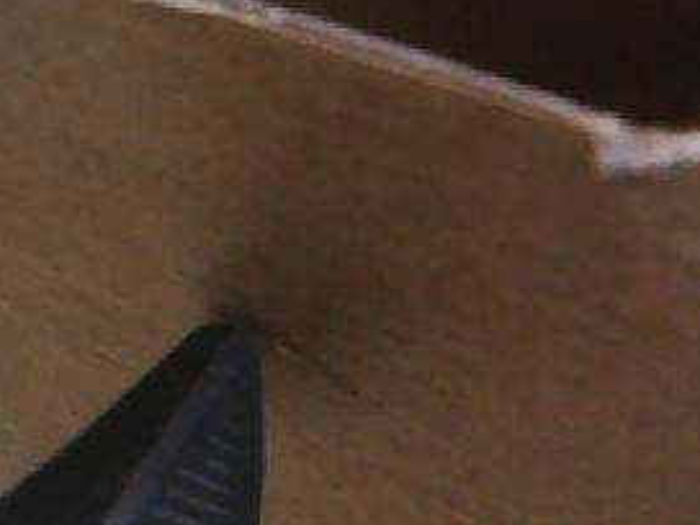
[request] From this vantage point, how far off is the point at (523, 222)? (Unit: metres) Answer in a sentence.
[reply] From the viewpoint of this photo, the point at (523, 222) is 0.091 metres away.
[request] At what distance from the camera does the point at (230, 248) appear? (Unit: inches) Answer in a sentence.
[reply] Relative to the camera, the point at (230, 248) sits at a depth of 4.6 inches.
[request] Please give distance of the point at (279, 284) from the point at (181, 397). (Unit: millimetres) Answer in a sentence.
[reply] The direct distance between the point at (279, 284) and the point at (181, 397) works out to 16 millimetres.
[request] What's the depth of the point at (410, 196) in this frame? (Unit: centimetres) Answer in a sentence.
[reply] From the lens, the point at (410, 196) is about 9.6 centimetres away.
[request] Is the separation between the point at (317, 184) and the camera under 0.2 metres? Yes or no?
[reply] Yes.
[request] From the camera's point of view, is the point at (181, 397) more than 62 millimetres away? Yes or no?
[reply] Yes.
